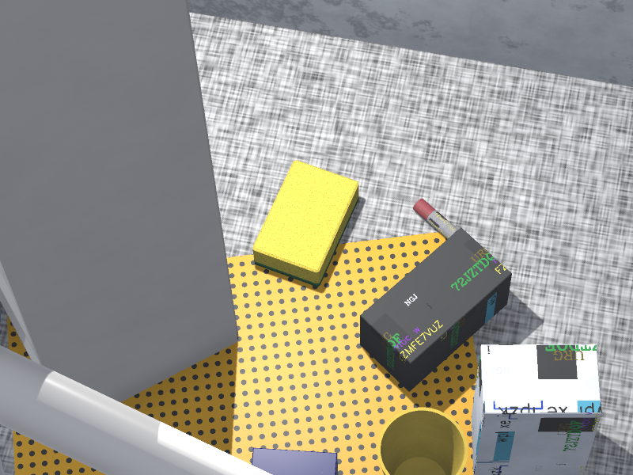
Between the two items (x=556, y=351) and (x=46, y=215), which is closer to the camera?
(x=46, y=215)

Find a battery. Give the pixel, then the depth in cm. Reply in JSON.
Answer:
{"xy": [434, 218], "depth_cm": 179.9}

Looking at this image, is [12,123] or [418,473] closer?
[12,123]

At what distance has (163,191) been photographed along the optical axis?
1450mm

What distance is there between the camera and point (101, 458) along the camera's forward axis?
44.89 inches

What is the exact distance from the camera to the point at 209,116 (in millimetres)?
1875

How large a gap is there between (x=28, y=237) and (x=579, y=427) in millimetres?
499

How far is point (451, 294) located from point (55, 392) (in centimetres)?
63.1

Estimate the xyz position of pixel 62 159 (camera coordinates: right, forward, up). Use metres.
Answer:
(-0.183, 1.335, 0.056)

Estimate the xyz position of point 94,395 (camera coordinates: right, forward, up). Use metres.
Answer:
(-0.138, 1.150, -0.098)

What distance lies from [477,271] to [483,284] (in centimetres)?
1.5

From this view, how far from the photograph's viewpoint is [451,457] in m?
1.661

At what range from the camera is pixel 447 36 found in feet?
6.612

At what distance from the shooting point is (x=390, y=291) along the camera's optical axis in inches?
67.09

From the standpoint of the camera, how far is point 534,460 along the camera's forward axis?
1.642 metres

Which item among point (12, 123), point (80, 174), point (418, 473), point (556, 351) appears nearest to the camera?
point (12, 123)

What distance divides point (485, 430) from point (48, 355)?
0.378 metres

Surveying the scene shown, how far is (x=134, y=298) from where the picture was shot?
1.575 metres
